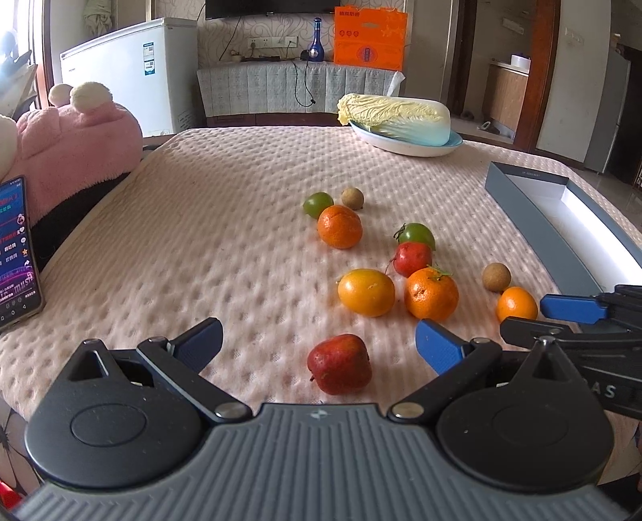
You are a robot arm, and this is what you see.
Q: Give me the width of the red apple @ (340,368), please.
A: roughly 3.1 cm
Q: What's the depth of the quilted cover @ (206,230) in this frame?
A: The camera is 27.0 cm from the quilted cover @ (206,230).
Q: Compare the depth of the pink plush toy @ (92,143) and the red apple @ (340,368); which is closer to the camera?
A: That would be the red apple.
